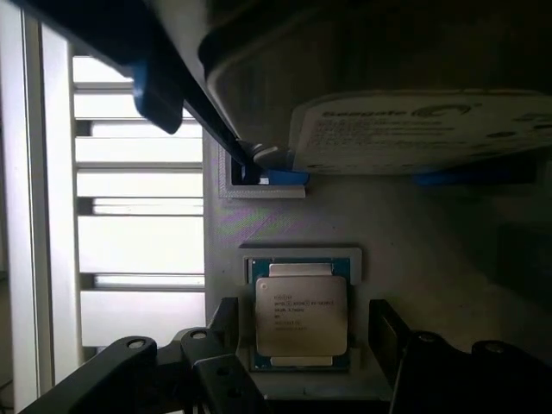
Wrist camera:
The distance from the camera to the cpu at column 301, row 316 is 6.0 inches.
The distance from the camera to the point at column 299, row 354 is 6.1 inches.
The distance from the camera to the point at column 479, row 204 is 6.4 inches.
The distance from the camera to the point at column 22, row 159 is 6.7 inches.
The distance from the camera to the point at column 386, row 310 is 5.2 inches.
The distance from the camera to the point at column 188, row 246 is 6.8 inches.
